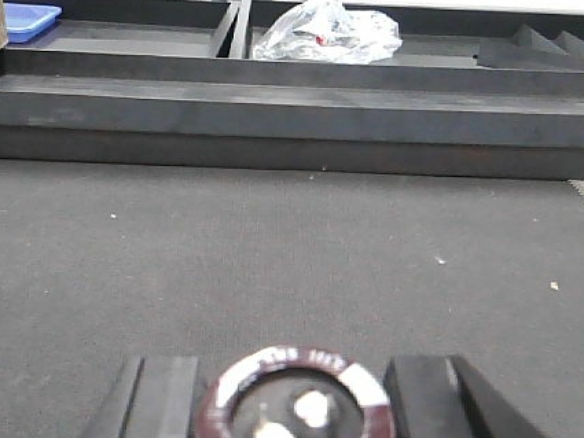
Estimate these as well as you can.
Operator: Guess how far point (66, 77) is from the lens.
Robot: 39.1 inches.
Operator: Which one is less deep in the scene, point (237, 238) or point (327, 39)?
Robot: Point (237, 238).
Operator: How far does point (491, 236) sit from point (544, 328)?
Robot: 5.5 inches.
